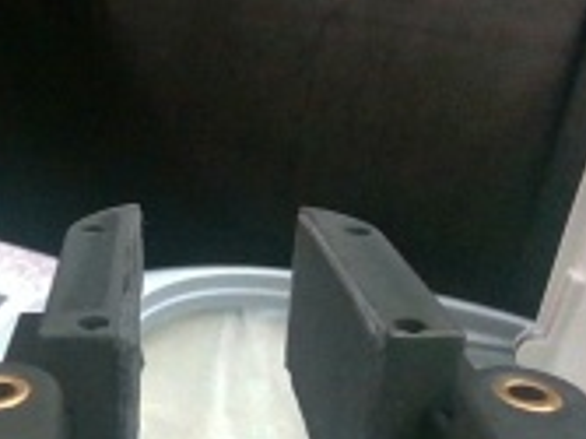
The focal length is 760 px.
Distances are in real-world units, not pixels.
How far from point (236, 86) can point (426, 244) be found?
1.320ft

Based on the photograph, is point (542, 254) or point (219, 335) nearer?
point (219, 335)

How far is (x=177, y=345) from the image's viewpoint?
259 millimetres

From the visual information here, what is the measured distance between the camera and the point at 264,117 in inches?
50.59

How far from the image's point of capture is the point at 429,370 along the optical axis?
0.08 m

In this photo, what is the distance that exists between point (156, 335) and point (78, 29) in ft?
3.82

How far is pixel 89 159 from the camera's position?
54.76 inches

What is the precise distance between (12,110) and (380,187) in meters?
0.69

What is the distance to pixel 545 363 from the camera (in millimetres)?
250

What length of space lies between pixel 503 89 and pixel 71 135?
73.3 centimetres

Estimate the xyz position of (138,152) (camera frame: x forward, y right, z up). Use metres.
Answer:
(1.361, -0.281, 0.121)

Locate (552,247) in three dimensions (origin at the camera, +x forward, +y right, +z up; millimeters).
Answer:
(1255, 386, -45)

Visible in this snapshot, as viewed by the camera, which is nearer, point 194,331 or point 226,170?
point 194,331

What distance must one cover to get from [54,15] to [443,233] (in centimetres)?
75.8

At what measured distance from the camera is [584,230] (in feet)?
0.80

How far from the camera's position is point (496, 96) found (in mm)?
1205

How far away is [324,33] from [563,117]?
366 mm

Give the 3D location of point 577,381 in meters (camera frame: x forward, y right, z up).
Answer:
(0.232, 0.078, -0.046)

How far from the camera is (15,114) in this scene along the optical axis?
1.39 metres

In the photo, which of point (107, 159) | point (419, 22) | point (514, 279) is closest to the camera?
point (419, 22)

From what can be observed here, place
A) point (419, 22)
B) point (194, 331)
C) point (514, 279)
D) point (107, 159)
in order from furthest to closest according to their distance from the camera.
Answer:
point (107, 159) → point (514, 279) → point (419, 22) → point (194, 331)

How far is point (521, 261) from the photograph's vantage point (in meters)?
1.27

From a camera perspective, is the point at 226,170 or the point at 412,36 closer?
the point at 412,36
